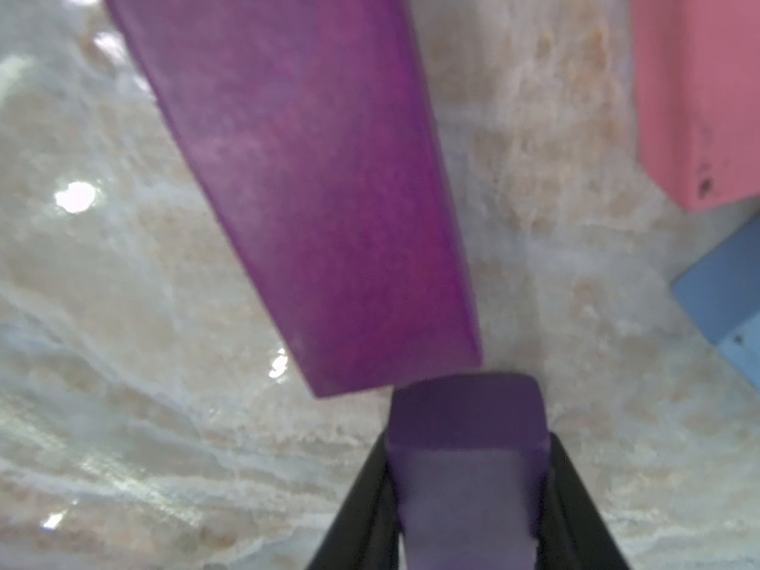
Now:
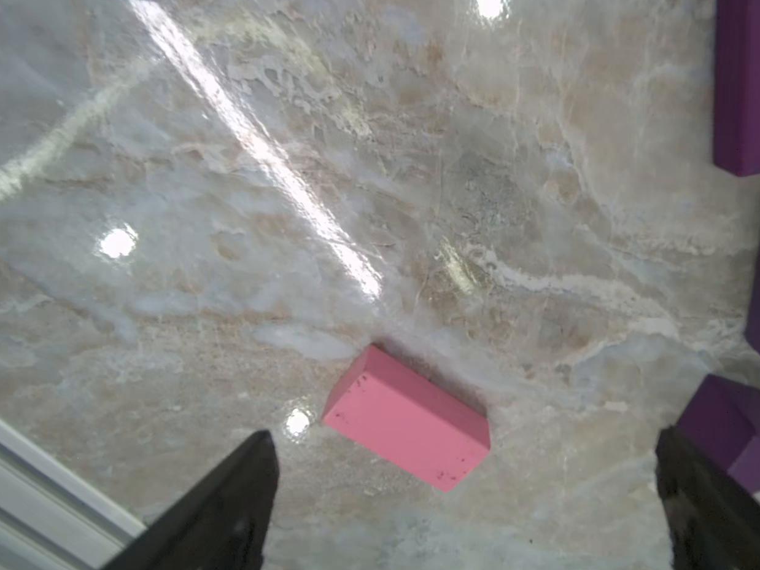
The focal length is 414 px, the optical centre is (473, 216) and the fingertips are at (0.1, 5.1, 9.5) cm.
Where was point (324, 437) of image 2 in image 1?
out of view
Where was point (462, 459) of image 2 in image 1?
out of view
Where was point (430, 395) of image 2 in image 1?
out of view
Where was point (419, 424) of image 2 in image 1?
out of view
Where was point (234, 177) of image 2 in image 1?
out of view
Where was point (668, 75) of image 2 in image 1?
[172, 203]
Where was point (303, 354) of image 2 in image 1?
out of view
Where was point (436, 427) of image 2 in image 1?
out of view
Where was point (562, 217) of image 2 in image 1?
[96, 413]
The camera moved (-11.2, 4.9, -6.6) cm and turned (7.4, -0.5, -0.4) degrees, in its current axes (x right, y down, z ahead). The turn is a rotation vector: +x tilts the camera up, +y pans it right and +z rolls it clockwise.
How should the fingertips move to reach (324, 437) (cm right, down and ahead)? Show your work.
In image 1: out of view, so can't triangulate
Estimated depth ≈ 17.6 cm
Right of the camera ≈ -6.3 cm
Down from the camera ≈ 8.8 cm
Offset = (right, down, depth) - fingertips = (-6.3, 8.8, 17.6) - (0.1, 5.1, 9.5) = (-6.4, 3.7, 8.1) cm
Between the fingers? no
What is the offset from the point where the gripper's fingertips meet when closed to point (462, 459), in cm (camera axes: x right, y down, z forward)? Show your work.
In image 1: out of view, so can't triangulate
Estimated depth ≈ 16.6 cm
Right of the camera ≈ -0.4 cm
Down from the camera ≈ 9.1 cm
Offset = (right, down, depth) - fingertips = (-0.4, 9.1, 16.6) - (0.1, 5.1, 9.5) = (-0.5, 4.0, 7.1) cm
Between the fingers? no
